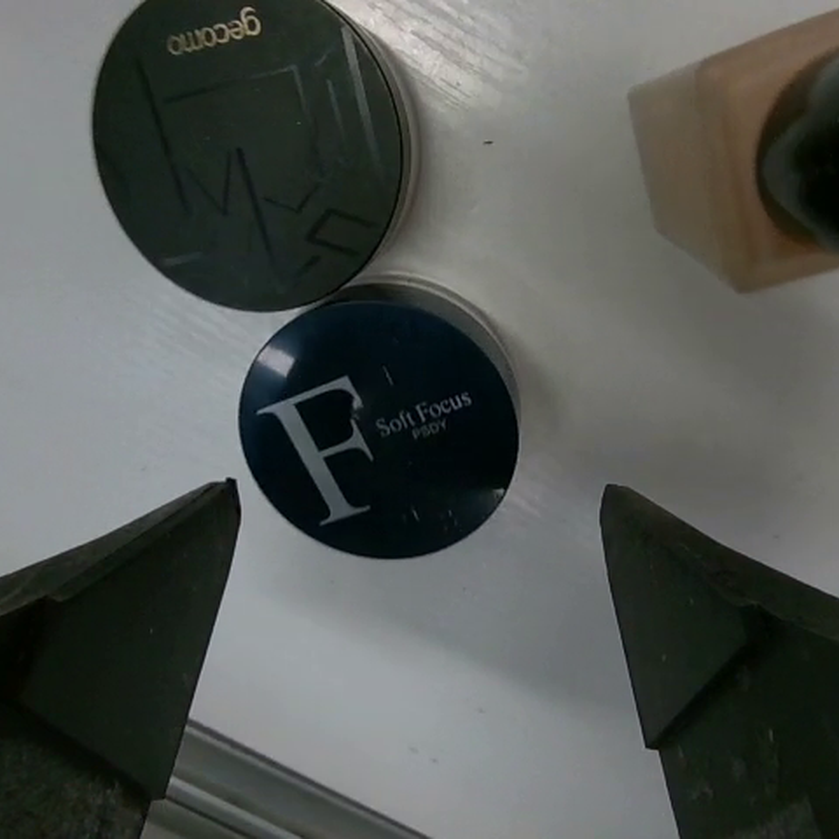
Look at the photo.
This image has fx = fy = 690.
Q1. The gripper needs to line up with the black compact seen at (249, 149); what side-to-side move does that take?
A1. 3.1 centimeters left.

Q2. What's the forward offset of the dark-blue compact seen at (381, 425) from the fingertips along the tool axis?
A2. 1.1 centimeters.

Q3. would 2.6 centimeters of forward travel leave the gripper short of the black compact seen at (249, 149)
A3. Yes.

